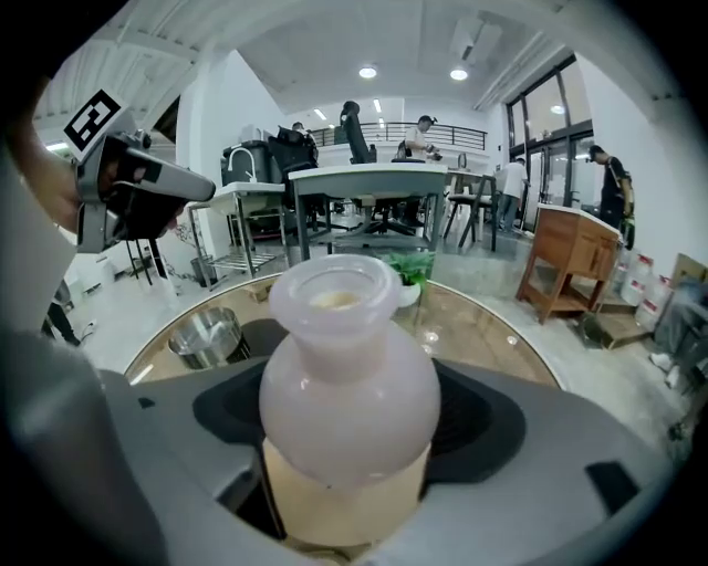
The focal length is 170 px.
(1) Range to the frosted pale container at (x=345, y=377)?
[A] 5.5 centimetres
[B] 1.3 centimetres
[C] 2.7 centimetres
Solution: A
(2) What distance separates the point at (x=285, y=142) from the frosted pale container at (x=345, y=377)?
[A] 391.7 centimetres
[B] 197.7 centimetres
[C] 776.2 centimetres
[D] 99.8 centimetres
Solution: B
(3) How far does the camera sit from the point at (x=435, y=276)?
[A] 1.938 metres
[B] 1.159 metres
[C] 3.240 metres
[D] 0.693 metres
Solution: B
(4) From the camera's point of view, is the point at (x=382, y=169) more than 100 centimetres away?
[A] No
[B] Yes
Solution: A
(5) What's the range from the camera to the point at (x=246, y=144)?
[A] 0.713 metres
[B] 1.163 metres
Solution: B
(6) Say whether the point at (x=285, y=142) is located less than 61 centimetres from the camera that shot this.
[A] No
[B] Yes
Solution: A
